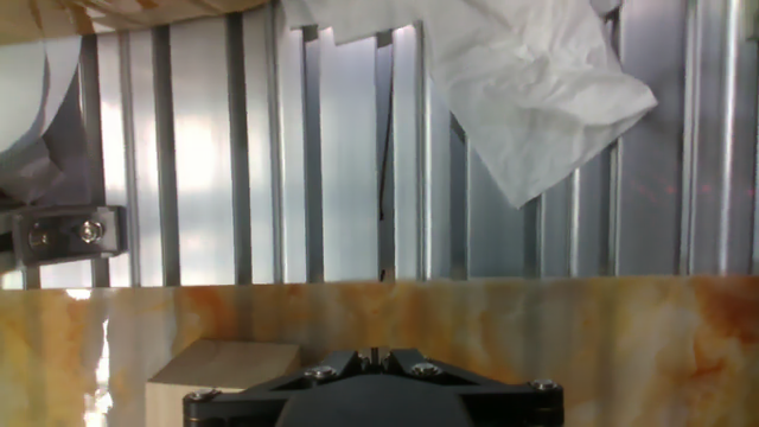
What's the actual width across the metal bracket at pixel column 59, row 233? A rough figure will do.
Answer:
3 cm
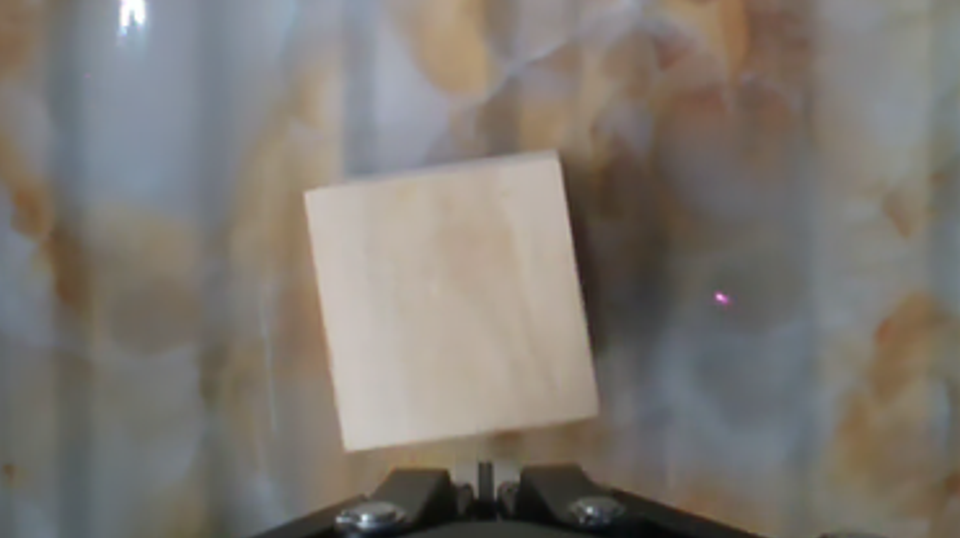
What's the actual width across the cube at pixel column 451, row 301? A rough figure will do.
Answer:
6 cm
